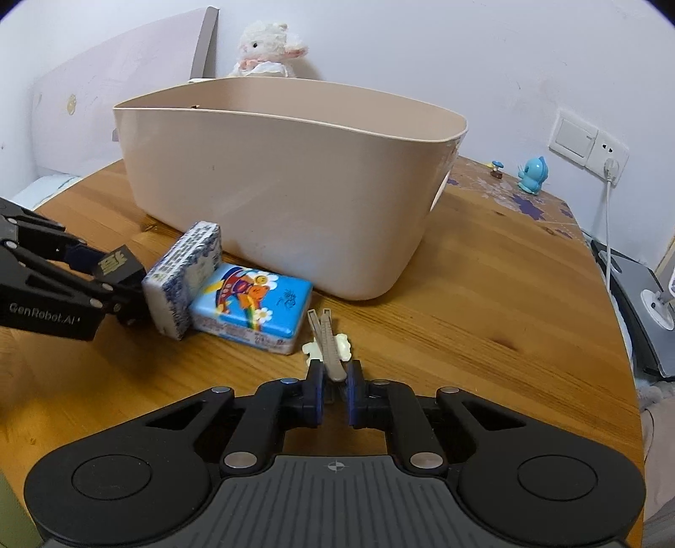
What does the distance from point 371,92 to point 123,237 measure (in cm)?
29.2

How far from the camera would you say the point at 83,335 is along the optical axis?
0.115 m

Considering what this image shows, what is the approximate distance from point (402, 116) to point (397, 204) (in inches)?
7.62

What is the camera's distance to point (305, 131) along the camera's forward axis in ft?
0.441

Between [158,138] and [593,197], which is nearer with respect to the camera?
[158,138]

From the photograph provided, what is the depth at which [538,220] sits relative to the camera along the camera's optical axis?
15.34 inches

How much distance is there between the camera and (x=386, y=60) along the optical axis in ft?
1.612

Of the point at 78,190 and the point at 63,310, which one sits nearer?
the point at 63,310

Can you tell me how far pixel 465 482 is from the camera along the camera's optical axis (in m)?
0.049

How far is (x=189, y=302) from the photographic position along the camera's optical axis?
176 mm

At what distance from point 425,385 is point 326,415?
0.206 feet

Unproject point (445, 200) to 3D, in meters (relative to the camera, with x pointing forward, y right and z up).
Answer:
(0.371, 0.141, 0.120)

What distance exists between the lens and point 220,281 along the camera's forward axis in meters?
0.189

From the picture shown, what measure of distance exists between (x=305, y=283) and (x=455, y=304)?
0.119m

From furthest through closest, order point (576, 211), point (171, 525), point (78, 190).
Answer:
point (576, 211), point (78, 190), point (171, 525)

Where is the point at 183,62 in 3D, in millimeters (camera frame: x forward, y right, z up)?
(549, -369, 571)

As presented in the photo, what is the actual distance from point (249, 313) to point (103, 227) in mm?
229

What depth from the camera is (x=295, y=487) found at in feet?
0.163

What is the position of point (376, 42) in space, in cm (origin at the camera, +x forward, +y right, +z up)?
(47.1, 8.3, 49.9)

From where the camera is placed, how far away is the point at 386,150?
0.130 meters

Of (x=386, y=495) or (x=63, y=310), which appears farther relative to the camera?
(x=63, y=310)

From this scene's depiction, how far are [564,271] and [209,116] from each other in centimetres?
37.7

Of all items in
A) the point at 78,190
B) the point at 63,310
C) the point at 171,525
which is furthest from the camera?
the point at 78,190
